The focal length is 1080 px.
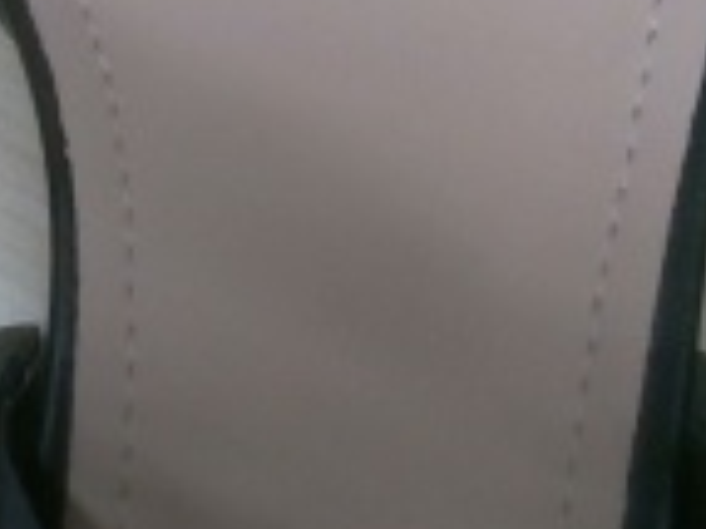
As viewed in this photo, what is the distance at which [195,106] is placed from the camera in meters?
0.078

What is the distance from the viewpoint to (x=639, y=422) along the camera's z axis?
0.270 feet

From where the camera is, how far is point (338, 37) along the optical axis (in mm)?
79

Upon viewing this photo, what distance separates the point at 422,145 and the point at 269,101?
1.2cm

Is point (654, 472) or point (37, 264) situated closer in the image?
point (654, 472)

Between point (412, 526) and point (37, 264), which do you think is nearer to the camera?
point (412, 526)

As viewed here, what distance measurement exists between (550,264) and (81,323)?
1.37 inches

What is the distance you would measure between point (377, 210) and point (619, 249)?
1.8 centimetres

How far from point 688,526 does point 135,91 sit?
0.171 feet

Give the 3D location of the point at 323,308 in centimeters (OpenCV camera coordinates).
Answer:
(-0.2, 0.3, 8.0)

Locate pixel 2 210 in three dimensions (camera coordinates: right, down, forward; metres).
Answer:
(-0.036, -0.006, 0.107)

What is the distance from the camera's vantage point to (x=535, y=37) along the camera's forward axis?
0.080 meters

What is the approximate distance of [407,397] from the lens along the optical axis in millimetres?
80

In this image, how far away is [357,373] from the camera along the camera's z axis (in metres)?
0.080

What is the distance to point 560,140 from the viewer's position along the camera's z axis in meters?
0.081

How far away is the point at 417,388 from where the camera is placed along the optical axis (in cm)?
8.1

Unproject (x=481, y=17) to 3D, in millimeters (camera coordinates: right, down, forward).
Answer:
(9, -17, 80)

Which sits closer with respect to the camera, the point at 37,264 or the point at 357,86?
the point at 357,86

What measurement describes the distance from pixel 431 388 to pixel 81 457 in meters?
0.027

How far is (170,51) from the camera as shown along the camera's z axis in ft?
0.255
